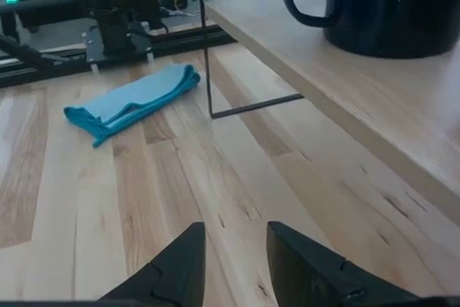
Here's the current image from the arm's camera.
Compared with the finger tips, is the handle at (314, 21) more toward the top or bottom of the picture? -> top
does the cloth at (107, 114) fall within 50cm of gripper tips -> yes
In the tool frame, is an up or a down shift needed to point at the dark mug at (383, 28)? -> up
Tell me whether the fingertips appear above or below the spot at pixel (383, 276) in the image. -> above
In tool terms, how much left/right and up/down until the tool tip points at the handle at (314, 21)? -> right 6.5cm, then up 8.1cm
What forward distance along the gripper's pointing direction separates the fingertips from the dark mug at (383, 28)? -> around 11.7cm
